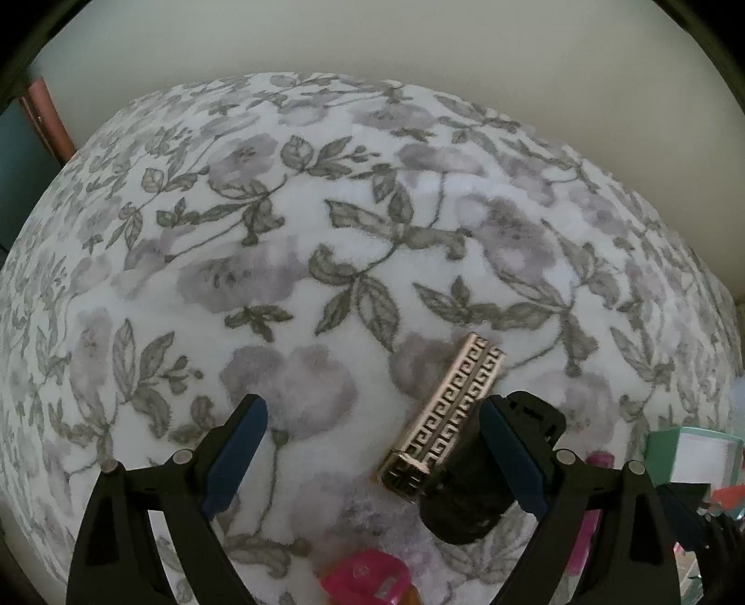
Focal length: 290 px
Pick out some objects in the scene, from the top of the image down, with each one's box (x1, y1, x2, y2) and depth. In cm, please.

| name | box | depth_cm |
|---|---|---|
| gold patterned box | [378, 333, 505, 501] | 10.9 |
| black plastic object | [419, 392, 566, 544] | 9.2 |

